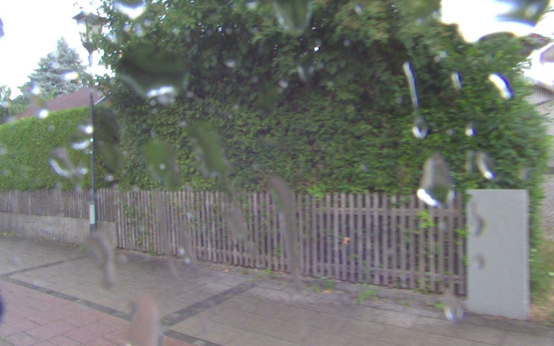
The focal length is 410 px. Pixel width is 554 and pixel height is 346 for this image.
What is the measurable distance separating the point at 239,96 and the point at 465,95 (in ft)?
8.94

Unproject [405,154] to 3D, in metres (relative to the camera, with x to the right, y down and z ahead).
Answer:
(1.42, -0.19, 4.60)

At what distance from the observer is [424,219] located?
4.25m

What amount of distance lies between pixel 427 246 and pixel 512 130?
53.0 inches

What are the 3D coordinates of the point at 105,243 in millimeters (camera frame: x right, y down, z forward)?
(-3133, 1227, 7398)

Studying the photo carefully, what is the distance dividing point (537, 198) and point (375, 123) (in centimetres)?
182

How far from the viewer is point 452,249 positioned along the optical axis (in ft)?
13.6

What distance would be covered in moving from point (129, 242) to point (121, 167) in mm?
1264

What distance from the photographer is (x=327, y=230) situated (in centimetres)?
494

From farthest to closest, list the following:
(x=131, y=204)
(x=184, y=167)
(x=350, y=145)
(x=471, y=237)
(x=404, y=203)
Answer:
1. (x=131, y=204)
2. (x=184, y=167)
3. (x=350, y=145)
4. (x=404, y=203)
5. (x=471, y=237)

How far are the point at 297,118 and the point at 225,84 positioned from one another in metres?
1.10

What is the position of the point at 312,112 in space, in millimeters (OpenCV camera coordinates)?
(425, -711, 5046)

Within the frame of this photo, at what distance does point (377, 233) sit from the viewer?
4574 millimetres

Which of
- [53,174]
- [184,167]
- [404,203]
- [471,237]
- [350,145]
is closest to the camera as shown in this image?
[471,237]

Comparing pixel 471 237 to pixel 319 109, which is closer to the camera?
pixel 471 237

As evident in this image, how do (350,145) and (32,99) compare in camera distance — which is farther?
(32,99)

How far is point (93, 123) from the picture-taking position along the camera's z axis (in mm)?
7429

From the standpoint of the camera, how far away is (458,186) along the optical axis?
165 inches

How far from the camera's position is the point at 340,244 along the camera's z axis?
481 centimetres

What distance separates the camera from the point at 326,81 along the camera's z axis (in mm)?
4920

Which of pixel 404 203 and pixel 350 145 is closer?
pixel 404 203

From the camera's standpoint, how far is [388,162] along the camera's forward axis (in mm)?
4579

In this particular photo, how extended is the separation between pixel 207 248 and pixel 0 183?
7.30 meters
